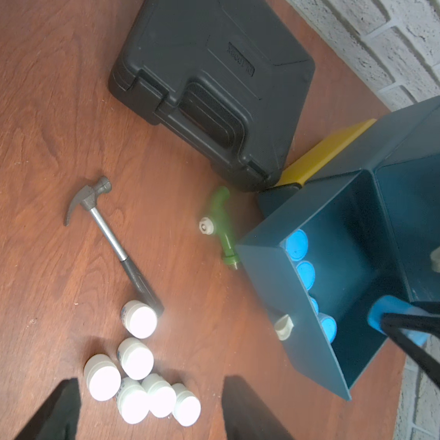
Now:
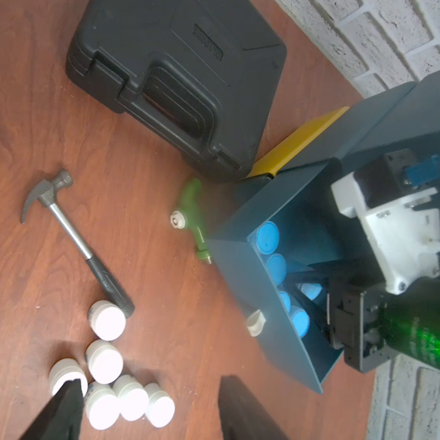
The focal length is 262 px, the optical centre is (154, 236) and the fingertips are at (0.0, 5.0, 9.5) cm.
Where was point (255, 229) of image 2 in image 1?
[287, 236]
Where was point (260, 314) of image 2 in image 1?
[288, 319]
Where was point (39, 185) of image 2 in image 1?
[82, 190]
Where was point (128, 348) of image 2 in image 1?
[156, 348]
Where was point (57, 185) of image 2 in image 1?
[98, 191]
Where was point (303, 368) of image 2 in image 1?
[331, 373]
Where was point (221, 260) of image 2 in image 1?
[250, 265]
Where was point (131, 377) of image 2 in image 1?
[159, 376]
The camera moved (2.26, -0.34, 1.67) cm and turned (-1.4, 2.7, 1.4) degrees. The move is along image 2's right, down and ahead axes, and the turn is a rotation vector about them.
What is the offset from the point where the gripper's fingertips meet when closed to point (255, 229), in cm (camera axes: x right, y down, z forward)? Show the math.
In image 1: (287, 236)
Lens distortion: small
With the camera's turn undone = (287, 236) rotated by (1.4, -2.7, -1.4) degrees = (272, 227)
Disparity in x = 272 - 255 = 17 px
Pixels from centre = 272 - 154 = 118 px
Depth = (focal length * move right - pixels from centre * move ahead) / disparity = (262 * 2.26 - 118 * 1.67) / 17 = (592.12 - 197.06) / 17 = 395.06 / 17 = 23.2 cm
Right of the camera = (x - centre x) * depth / focal length = (255 - 154) * 23.2 / 262 = 8.9 cm
Down from the camera = (y - centre y) * depth / focal length = (229 - 236) * 23.2 / 262 = -0.6 cm
From the fingertips = (right, down, depth) - fingertips = (8.9, -0.6, 23.2) - (0.0, 5.0, 9.5) = (8.9, -5.6, 13.7) cm
Between the fingers? no
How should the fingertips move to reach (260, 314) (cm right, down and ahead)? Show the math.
In image 1: (288, 319)
Lens distortion: small
With the camera's turn undone = (288, 319) rotated by (1.4, -2.7, -1.4) degrees = (274, 307)
Disparity in x = 274 - 260 = 14 px
Pixels from centre = 274 - 154 = 120 px
Depth = (focal length * move right - pixels from centre * move ahead) / disparity = (262 * 2.26 - 120 * 1.67) / 14 = (592.12 - 200.4) / 14 = 391.72 / 14 = 28.0 cm
Right of the camera: about 11.4 cm
Down from the camera: about 7.8 cm
From the fingertips = (right, down, depth) - fingertips = (11.4, 7.8, 28.0) - (0.0, 5.0, 9.5) = (11.4, 2.8, 18.5) cm
Between the fingers? no
